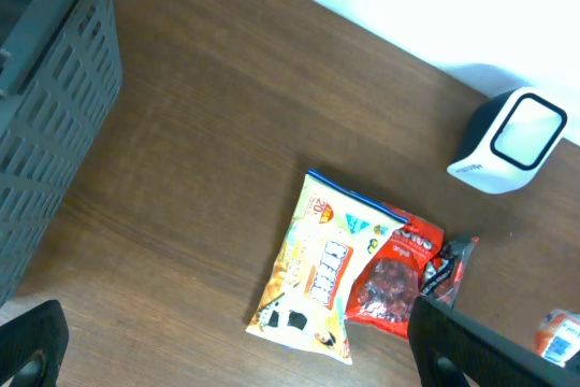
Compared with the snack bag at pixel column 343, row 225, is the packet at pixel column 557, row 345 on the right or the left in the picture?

right

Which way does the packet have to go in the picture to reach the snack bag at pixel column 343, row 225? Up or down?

up

